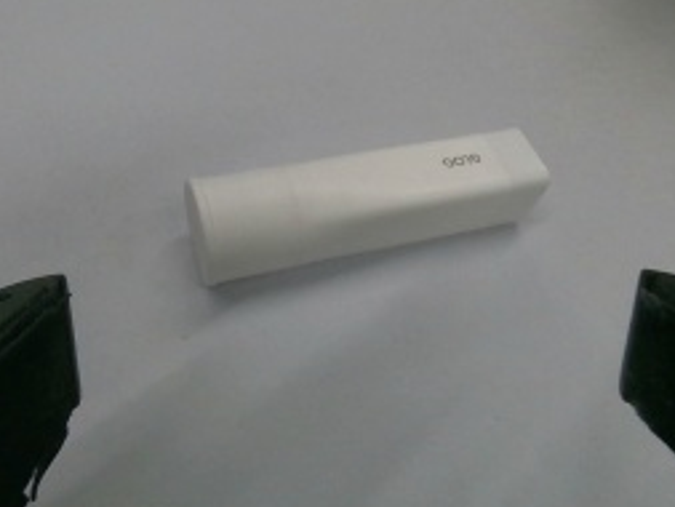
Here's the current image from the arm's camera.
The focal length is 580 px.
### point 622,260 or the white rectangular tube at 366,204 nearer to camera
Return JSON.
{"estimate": "white rectangular tube at 366,204"}

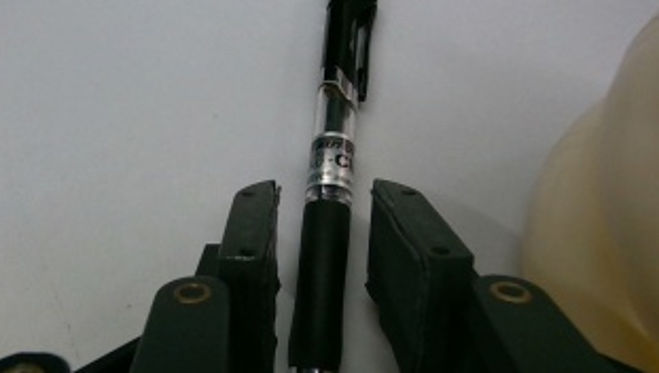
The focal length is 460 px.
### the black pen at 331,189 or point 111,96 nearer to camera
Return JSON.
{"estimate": "black pen at 331,189"}

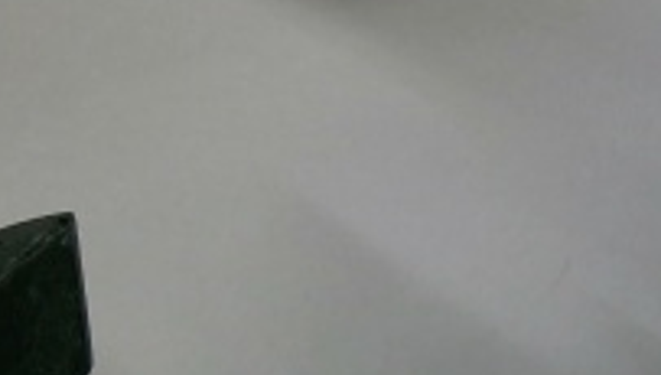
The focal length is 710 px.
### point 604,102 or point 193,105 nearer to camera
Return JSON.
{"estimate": "point 604,102"}

